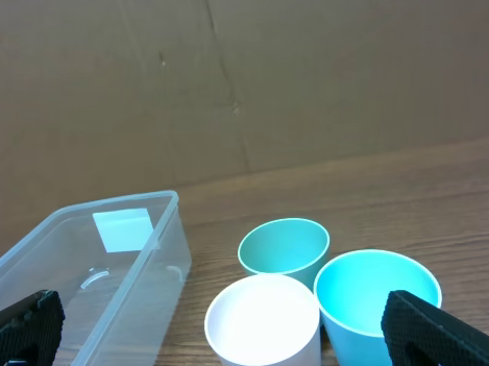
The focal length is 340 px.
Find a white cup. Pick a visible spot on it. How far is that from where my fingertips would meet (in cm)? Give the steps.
Where the fingertips would meet: pixel (217, 310), depth ≈ 9.5 cm
White cup: pixel (264, 314), depth ≈ 23.6 cm
Forward = object depth − fingertip depth = 23.6 − 9.5 = 14.1 cm
Right of the fingertips ≈ 3.3 cm
Down from the fingertips ≈ 5.5 cm
Straight-line distance = √(forward² + right² + down²) = √(14.1² + 3.3² + 5.5²) = 15.5 cm
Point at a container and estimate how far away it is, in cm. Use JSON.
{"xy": [103, 253], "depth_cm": 47.0}
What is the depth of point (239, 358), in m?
0.210
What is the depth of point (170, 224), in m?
0.363
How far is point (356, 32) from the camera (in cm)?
50.7
